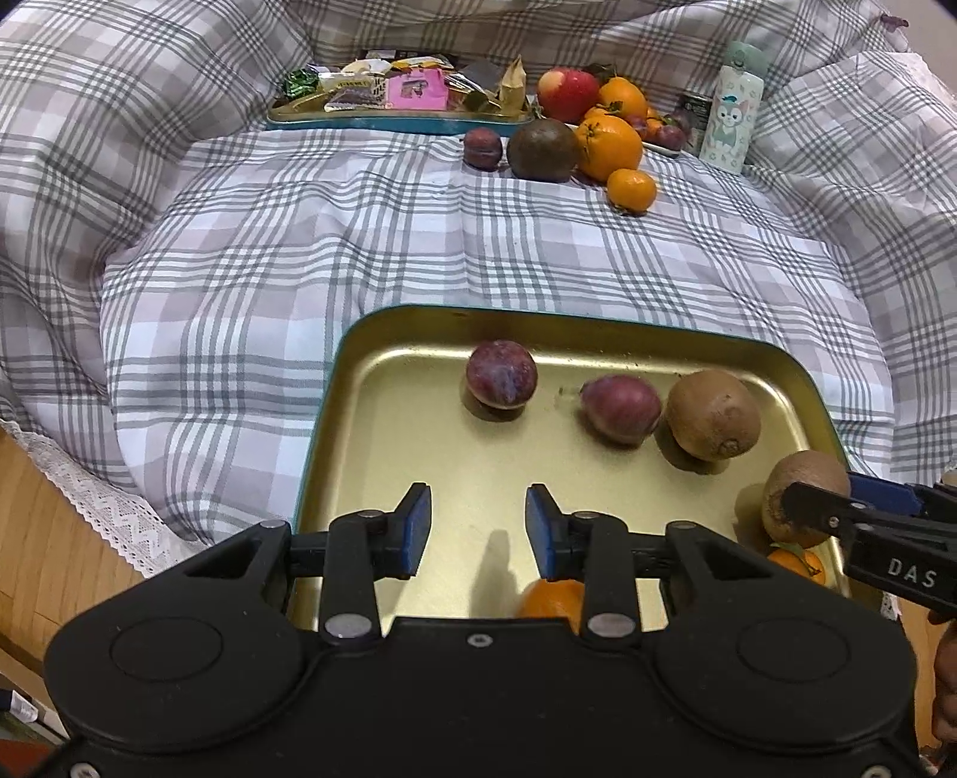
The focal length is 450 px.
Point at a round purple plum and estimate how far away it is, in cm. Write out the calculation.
Position in the image: (502, 375)
Opposite edges: (465, 371), (537, 379)
Apparent span = √((537 − 465)² + (379 − 371)²) = 72 px
True span ≈ 3.8 cm
Distance = focal length × true span / apparent span = 450 × 3.8 / 72 = 23.8 cm
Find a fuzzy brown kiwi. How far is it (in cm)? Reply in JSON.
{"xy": [713, 415], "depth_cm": 21.4}
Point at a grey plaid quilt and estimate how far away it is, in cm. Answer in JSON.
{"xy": [299, 239], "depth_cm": 29.2}
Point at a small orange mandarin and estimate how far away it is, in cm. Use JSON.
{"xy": [550, 598], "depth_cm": 15.6}
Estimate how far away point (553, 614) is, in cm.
15.1
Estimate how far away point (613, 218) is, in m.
0.354
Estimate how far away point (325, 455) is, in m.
0.201
